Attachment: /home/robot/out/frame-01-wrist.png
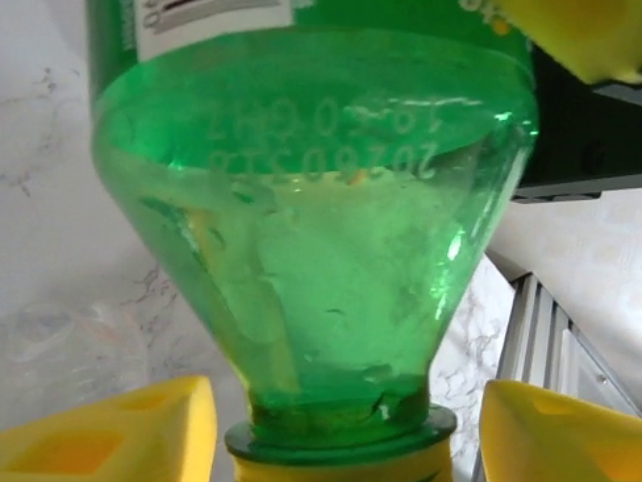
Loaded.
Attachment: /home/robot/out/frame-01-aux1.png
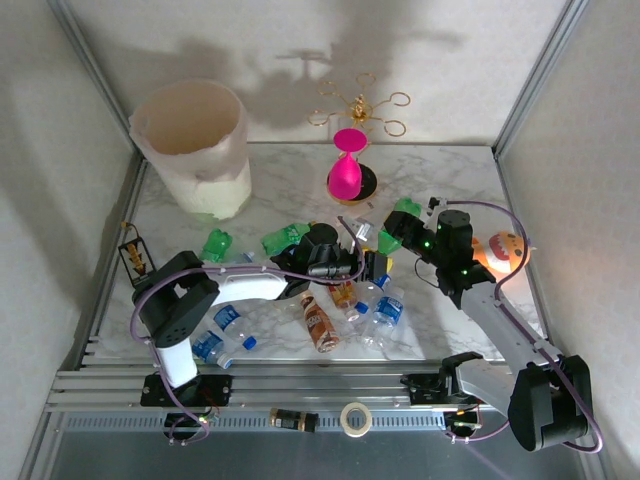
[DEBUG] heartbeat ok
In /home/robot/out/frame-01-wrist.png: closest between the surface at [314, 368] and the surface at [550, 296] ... the surface at [314, 368]
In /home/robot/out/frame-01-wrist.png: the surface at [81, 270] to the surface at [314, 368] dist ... 7.8 inches
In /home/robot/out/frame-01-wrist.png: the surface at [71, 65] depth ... 11.5 inches
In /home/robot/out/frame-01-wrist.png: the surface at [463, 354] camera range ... 15.9 inches
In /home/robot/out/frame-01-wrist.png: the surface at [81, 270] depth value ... 9.4 inches
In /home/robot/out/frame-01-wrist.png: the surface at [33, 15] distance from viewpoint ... 11.4 inches
